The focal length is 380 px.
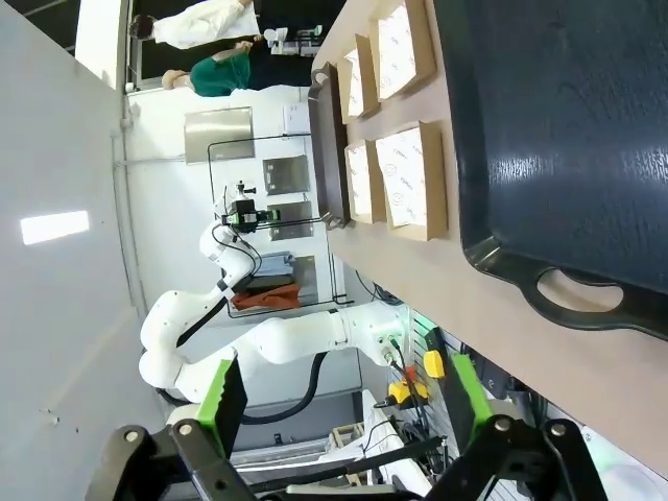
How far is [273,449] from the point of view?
442.7 centimetres

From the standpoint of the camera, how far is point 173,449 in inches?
3.51

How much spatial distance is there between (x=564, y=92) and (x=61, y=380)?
311.4 cm

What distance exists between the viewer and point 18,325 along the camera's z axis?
178.7 cm

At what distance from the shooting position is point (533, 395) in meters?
0.474

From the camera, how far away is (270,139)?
4387mm

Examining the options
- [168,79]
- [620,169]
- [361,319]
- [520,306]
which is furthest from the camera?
[168,79]

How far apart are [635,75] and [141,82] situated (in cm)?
549.1

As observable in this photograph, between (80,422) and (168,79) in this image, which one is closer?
(80,422)

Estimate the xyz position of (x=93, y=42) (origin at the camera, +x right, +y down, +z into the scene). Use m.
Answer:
(-3.032, -2.728, 3.499)

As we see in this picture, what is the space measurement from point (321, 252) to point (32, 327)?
3251 millimetres

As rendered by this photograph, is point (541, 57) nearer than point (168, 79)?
Yes

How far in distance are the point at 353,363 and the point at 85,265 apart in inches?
125.56

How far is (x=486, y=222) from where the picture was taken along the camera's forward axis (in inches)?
13.60

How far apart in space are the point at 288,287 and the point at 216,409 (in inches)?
173.67

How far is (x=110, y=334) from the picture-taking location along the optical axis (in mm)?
3246

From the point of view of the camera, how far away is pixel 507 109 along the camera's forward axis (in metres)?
0.291

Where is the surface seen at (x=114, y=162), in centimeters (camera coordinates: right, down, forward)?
(-259.8, -114.5, 384.3)

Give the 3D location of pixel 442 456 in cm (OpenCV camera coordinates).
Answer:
(23.5, 43.2, 73.0)

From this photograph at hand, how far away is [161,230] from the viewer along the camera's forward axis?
4302mm

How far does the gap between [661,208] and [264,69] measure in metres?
3.103

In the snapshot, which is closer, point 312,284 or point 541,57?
point 541,57

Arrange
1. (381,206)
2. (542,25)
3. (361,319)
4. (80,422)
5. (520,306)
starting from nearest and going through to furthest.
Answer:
(542,25), (520,306), (381,206), (361,319), (80,422)
